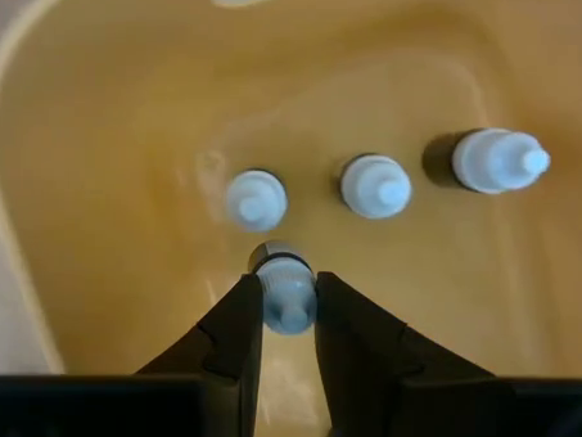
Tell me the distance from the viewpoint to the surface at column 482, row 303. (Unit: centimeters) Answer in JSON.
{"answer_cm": 15.8}
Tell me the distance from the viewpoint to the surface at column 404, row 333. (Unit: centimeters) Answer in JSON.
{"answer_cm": 7.2}
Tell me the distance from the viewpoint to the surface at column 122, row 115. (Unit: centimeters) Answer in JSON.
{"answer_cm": 14.0}
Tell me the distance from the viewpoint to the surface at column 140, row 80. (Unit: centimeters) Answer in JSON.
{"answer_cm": 13.8}
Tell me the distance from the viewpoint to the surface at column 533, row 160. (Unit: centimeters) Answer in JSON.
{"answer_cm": 10.8}
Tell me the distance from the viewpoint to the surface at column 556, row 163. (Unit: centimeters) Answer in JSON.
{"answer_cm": 13.3}
